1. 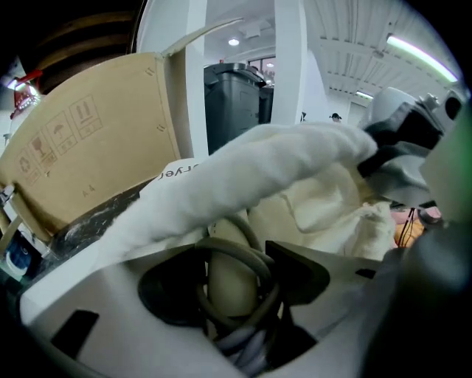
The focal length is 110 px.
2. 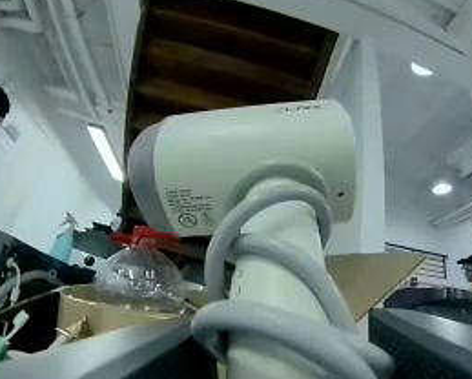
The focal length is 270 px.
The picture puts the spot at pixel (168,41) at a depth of 1783 mm.
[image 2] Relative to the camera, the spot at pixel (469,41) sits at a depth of 1149 mm.
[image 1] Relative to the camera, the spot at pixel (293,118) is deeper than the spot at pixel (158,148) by 576 mm.
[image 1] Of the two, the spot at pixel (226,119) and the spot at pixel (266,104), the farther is the spot at pixel (266,104).
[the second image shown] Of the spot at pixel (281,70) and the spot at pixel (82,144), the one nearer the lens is the spot at pixel (281,70).
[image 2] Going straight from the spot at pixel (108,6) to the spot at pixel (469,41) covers 2328 mm.
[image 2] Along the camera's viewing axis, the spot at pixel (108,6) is 1615 mm out.
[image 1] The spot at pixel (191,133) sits 482 mm from the camera.
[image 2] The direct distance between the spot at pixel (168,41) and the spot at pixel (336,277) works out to 1821 mm.
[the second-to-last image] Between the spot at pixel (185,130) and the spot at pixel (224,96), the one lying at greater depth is the spot at pixel (224,96).
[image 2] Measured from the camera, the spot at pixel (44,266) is 800 mm away.
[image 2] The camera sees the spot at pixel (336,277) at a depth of 744 mm.
